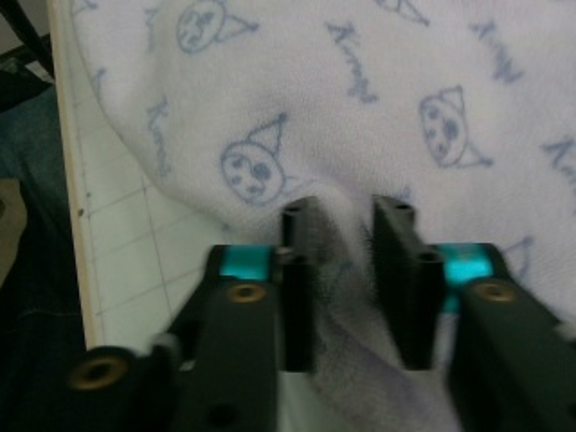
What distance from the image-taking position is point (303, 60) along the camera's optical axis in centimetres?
11.1

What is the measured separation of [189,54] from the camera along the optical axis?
0.12m

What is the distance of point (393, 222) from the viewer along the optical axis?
0.281 ft

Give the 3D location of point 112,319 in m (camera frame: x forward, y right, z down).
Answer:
(0.129, -0.057, 0.034)

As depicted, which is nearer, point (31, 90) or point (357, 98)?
point (357, 98)

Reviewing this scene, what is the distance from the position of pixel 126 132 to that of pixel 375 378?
108mm

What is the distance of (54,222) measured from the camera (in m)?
0.27

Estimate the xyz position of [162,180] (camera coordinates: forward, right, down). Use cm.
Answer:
(11.8, -3.7, -1.0)

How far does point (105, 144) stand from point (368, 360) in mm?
132

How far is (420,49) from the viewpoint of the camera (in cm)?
11.6

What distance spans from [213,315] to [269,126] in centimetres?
6.1

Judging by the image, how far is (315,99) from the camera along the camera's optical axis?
0.11m

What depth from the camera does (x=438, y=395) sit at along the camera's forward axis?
8.6cm

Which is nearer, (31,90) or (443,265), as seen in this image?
(443,265)

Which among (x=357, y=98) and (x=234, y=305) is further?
(x=357, y=98)

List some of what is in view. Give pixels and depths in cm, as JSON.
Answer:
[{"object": "towel", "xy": [463, 81], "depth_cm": 11.3}]

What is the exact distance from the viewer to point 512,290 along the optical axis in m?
0.07

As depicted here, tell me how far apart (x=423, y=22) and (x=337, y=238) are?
2.95 inches
